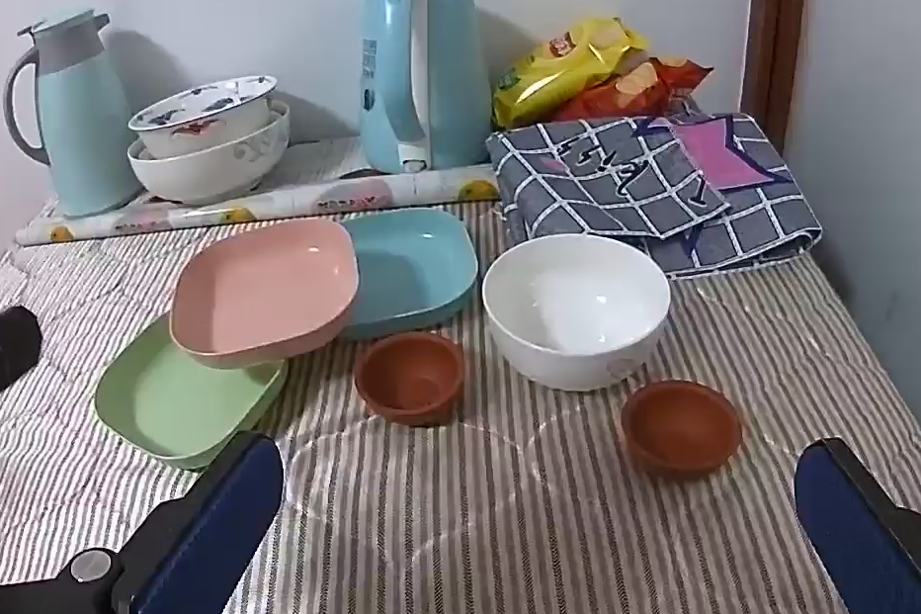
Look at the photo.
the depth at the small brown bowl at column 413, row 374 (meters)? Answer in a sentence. The camera is separated from the small brown bowl at column 413, row 374 by 0.398 m.
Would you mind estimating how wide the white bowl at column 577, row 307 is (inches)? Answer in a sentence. The span of the white bowl at column 577, row 307 from edge to edge is 4.6 in.
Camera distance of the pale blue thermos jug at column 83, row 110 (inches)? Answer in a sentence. The z-distance from the camera to the pale blue thermos jug at column 83, row 110 is 21.0 in.
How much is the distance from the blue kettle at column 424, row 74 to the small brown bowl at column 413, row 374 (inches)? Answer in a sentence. distance from the blue kettle at column 424, row 74 to the small brown bowl at column 413, row 374 is roughly 11.8 in
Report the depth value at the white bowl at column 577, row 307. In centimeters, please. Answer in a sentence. From where the picture was taken, the white bowl at column 577, row 307 is about 43.4 cm away.
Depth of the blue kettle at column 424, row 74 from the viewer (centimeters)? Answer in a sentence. The estimated depth of the blue kettle at column 424, row 74 from the camera is 55.6 cm.
